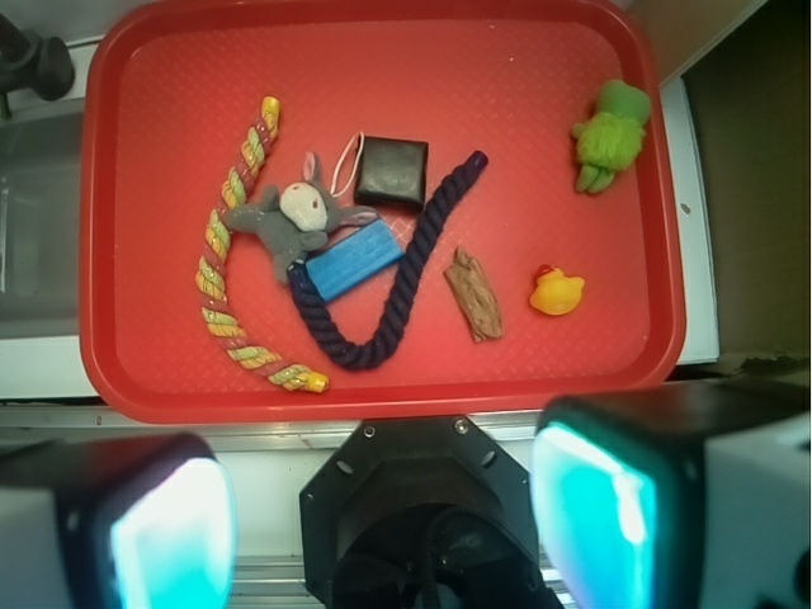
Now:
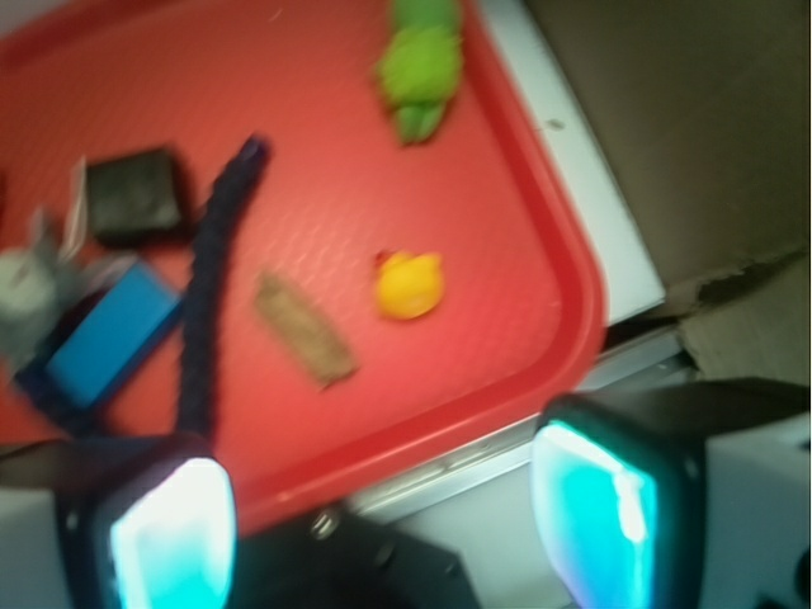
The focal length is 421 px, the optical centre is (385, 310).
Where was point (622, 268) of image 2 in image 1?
[697, 327]
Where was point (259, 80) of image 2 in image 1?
[493, 112]
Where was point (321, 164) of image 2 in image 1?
[520, 188]
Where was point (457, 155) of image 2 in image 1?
[612, 211]
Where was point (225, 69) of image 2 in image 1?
[472, 96]
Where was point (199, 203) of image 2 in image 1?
[430, 189]
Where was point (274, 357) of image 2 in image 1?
[452, 310]
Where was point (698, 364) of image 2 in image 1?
hidden
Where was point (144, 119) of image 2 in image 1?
[407, 115]
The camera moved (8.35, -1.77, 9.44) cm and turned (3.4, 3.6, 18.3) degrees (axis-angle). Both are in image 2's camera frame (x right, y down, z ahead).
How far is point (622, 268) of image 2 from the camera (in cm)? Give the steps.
Match in image 1: (697, 327)
Lens distortion: too large to triangulate
Estimated depth: about 23.6 cm
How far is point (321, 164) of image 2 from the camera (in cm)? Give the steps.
Match in image 1: (520, 188)
Lens distortion: small
Corrected for the turn = (520, 188) rotated by (-3.4, -3.6, -18.3) degrees = (450, 185)
Shift in x = 450 - 321 = 129 px
Pixels from centre = 450 - 385 = 65 px
Depth = (focal length * move right - pixels from centre * move ahead) / shift = (421 * 8.35 - 65 * 9.44) / 129 = (3515.35 - 613.6) / 129 = 2901.75 / 129 = 22.5 cm
